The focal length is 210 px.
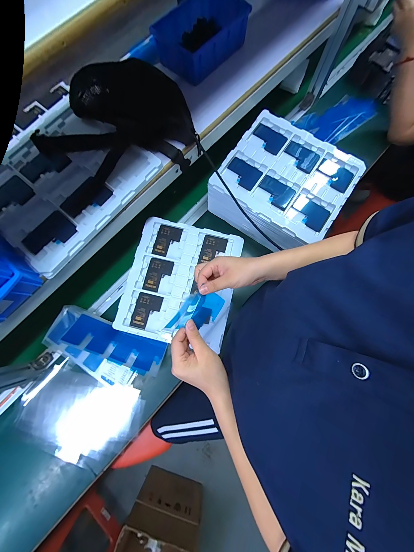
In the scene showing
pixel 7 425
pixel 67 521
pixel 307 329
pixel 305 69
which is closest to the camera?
pixel 307 329

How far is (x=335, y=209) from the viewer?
0.516m

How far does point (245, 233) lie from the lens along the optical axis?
641 millimetres

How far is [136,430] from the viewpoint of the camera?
54.5 cm

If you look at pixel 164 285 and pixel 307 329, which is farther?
pixel 164 285

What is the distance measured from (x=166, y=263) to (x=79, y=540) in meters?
1.535

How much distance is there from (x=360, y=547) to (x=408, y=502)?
0.138 feet

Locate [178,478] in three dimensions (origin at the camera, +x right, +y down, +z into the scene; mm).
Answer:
(-143, 1017, 1045)

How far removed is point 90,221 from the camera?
15.93 inches

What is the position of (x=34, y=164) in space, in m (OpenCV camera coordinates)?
(-0.367, -0.236, 0.441)

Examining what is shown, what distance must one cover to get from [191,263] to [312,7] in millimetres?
748

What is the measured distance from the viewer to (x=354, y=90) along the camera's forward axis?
0.716m

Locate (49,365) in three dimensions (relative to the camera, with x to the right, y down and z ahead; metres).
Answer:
(-0.428, 0.245, 0.566)

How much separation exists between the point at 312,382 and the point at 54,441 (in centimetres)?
67.9

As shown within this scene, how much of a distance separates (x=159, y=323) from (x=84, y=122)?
1.624ft

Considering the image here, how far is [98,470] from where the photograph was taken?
519 millimetres

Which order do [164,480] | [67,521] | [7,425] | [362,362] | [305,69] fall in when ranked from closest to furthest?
[362,362] → [7,425] → [305,69] → [67,521] → [164,480]

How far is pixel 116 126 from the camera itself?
450 mm

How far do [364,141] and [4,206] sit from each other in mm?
1061

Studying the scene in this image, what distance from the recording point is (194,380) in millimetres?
312

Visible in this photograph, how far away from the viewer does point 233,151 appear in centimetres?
55.3

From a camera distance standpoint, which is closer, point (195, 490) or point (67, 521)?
point (67, 521)

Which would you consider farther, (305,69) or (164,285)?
(305,69)
